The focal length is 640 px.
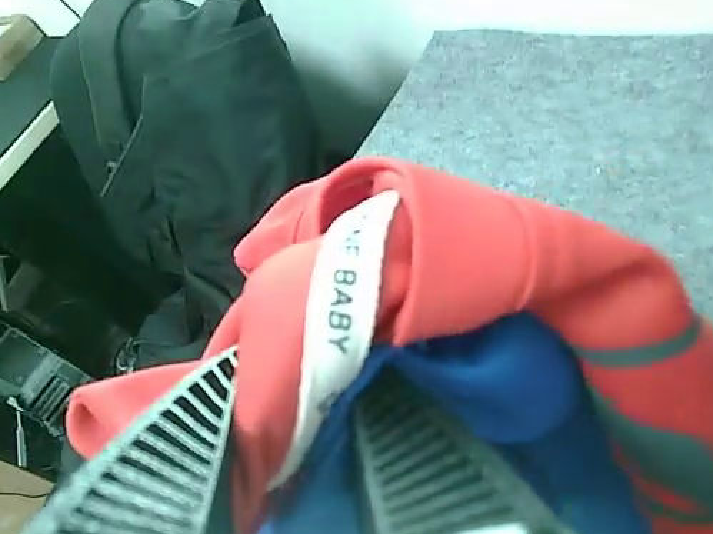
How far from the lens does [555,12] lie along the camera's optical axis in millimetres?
517

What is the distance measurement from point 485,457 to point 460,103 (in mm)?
477

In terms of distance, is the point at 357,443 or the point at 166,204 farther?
the point at 166,204

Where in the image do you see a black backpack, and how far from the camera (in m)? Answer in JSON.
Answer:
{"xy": [189, 143], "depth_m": 0.573}

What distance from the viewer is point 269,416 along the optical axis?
104mm

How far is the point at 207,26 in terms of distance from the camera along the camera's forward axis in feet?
1.669

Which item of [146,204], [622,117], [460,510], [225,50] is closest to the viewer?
[460,510]

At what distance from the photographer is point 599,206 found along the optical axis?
425 mm

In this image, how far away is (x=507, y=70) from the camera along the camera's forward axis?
535 mm

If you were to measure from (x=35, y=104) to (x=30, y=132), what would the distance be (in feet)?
0.193

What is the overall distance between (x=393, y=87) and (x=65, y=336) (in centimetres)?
107.6

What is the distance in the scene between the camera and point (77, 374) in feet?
4.472

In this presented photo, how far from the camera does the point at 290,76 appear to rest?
536mm

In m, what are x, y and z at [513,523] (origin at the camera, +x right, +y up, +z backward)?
(0.020, -0.032, -0.083)

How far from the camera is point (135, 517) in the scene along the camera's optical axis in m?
0.083

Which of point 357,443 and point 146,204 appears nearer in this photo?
point 357,443

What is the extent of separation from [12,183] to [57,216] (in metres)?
0.078

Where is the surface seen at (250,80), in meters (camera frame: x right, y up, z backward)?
(-0.086, 0.152, -0.518)
